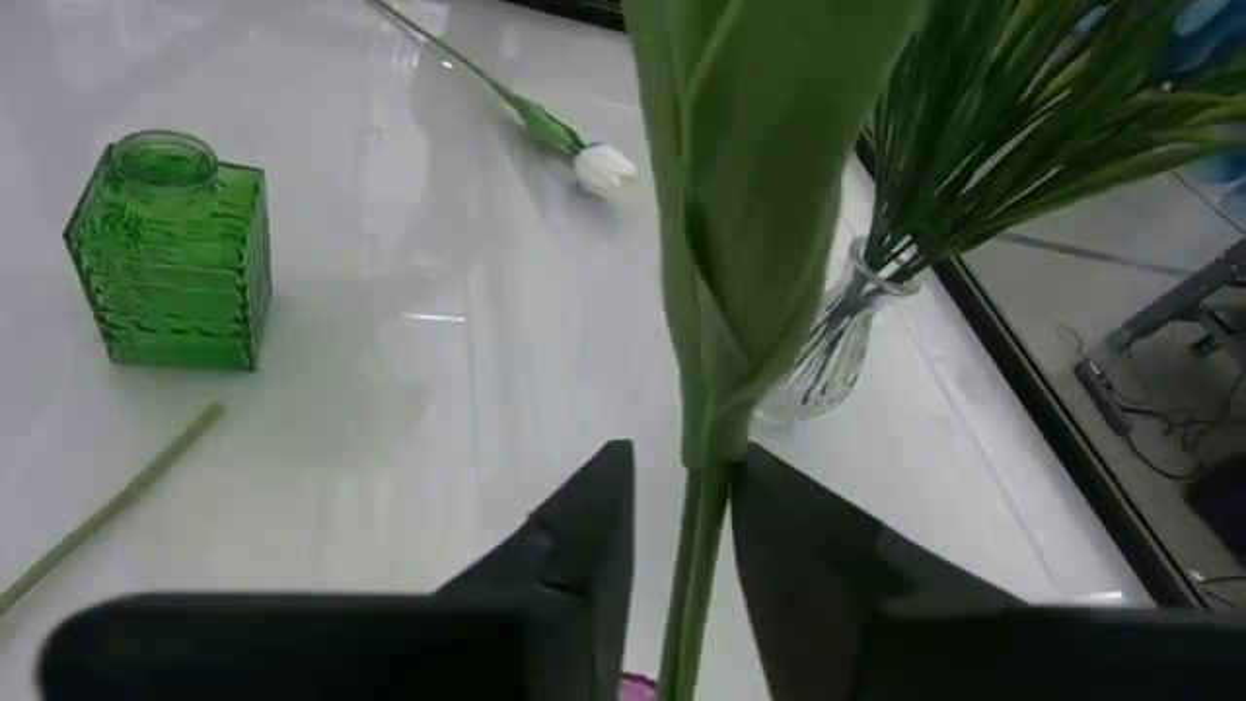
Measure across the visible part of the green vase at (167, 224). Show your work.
Physical size: about 9.1 cm
Edge pixels: (167, 131), (167, 365)
Apparent size = 365 - 131 = 234 px
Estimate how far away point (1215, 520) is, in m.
1.86
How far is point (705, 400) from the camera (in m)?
0.10
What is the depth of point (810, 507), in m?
0.08
